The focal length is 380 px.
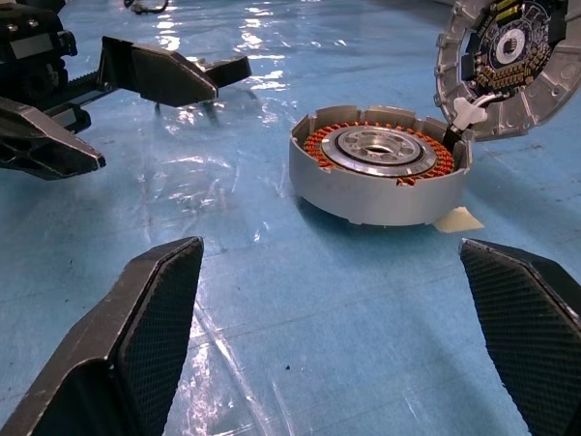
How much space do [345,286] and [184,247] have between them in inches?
3.54

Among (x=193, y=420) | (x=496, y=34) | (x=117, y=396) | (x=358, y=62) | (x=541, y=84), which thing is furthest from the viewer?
(x=358, y=62)

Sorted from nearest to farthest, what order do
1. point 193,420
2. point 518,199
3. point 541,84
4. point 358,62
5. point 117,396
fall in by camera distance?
point 117,396 < point 193,420 < point 541,84 < point 518,199 < point 358,62

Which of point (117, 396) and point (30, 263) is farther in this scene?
point (30, 263)

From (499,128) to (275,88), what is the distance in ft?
0.711

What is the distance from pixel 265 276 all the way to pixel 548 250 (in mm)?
136

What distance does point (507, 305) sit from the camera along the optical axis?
0.272 feet

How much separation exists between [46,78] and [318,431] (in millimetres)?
203

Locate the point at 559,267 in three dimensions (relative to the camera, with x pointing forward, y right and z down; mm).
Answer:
(77, 54, 10)

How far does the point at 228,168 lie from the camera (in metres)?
0.239

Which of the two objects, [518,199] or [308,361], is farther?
[518,199]

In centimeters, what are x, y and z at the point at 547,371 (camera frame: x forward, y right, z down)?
(6.9, 4.6, 2.8)

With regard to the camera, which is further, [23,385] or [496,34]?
[496,34]

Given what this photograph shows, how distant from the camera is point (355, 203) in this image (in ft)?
0.567

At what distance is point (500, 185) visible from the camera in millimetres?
228

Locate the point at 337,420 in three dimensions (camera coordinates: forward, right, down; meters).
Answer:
(0.120, 0.015, 0.063)

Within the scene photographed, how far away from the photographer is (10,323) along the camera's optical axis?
0.148 m

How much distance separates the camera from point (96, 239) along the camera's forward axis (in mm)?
187

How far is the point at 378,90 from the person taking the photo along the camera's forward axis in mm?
351

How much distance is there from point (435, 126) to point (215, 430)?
0.187 m

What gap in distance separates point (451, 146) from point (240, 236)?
12.3 centimetres

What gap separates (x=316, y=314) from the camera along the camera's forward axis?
0.152 meters

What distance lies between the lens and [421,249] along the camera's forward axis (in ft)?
0.595
